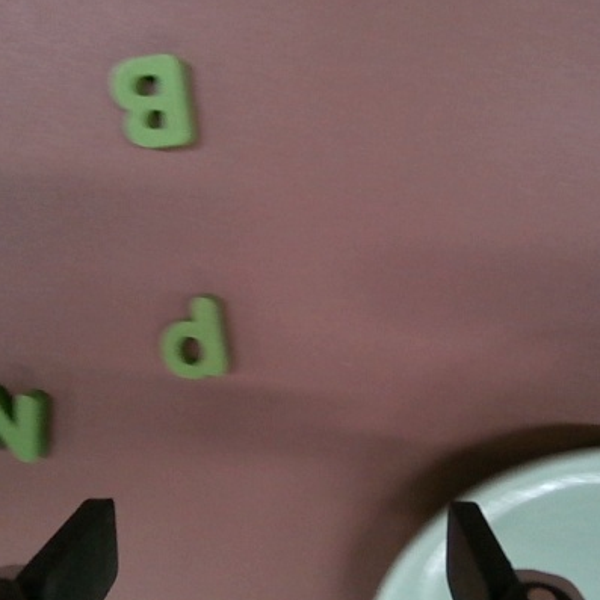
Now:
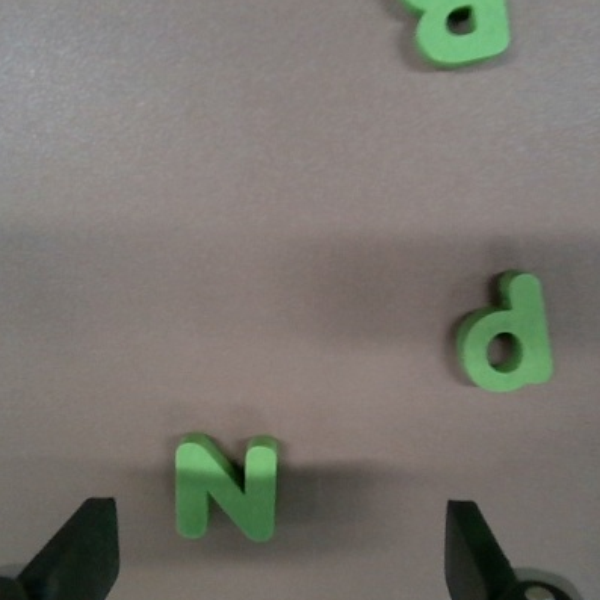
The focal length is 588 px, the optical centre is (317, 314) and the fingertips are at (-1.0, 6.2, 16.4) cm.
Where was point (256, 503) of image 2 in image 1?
[26, 437]
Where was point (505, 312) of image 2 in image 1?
[190, 322]
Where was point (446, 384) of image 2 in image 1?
[152, 368]
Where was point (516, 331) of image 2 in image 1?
[198, 337]
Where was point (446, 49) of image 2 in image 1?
[144, 137]
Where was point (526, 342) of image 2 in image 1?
[207, 345]
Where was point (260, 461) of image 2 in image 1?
[28, 408]
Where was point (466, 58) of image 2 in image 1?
[158, 145]
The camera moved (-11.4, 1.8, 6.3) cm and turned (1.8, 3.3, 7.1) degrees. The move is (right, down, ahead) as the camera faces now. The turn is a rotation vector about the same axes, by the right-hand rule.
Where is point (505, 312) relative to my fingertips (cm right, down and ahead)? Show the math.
Same point in image 1: (190, 322)
Lens distortion: small
Corrected for the turn = (190, 322) rotated by (-1.8, -3.3, -7.1) degrees = (157, 359)
Disparity in x = 157 − 505 = -348 px
Pixels from centre = 157 − 317 = -160 px
Depth = (focal length × move right − pixels from centre × move ahead) / disparity = (588 × (-11.4) − (-160) × 6.3) / (-348) = (-6703.2 − (-1008)) / (-348) = -5695.2 / (-348) = 16.4 cm
Right of the camera = (x − centre x) × depth / focal length = (505 − 317) × 16.4 / 588 = 5.2 cm
Down from the camera = (y − centre y) × depth / focal length = (312 − 314) × 16.4 / 588 = -0.1 cm
Offset = (right, down, depth) − fingertips = (5.2, -0.1, 16.4) − (-1.0, 6.2, 16.4) = (6.2, -6.3, 0.0) cm
Between the fingers? no
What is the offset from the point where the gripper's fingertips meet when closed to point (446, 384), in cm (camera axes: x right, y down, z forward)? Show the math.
Same point in image 1: (152, 368)
Lens distortion: small
Corrected for the turn = (152, 368) rotated by (-1.8, -3.3, -7.1) degrees = (124, 410)
Disparity in x = 124 − 446 = -322 px
Pixels from centre = 124 − 317 = -193 px
Depth = (focal length × move right − pixels from centre × move ahead) / disparity = (588 × (-11.4) − (-193) × 6.3) / (-322) = (-6703.2 − (-1215.9)) / (-322) = -5487.3 / (-322) = 17.0 cm
Right of the camera = (x − centre x) × depth / focal length = (446 − 317) × 17.0 / 588 = 3.7 cm
Down from the camera = (y − centre y) × depth / focal length = (384 − 314) × 17.0 / 588 = 2.0 cm
Offset = (right, down, depth) − fingertips = (3.7, 2.0, 17.0) − (-1.0, 6.2, 16.4) = (4.7, -4.2, 0.6) cm
Between the fingers? no
